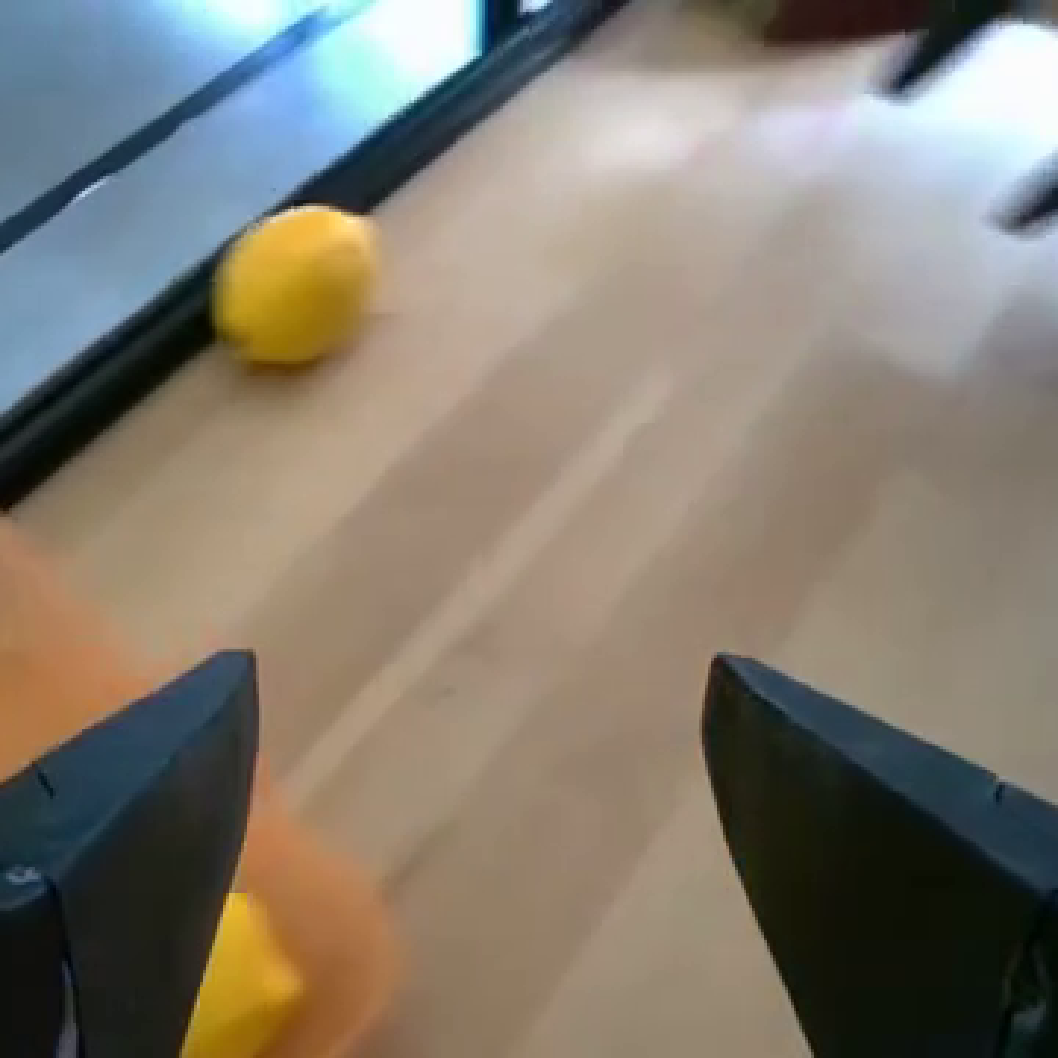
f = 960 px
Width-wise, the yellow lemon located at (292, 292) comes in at six centimetres.
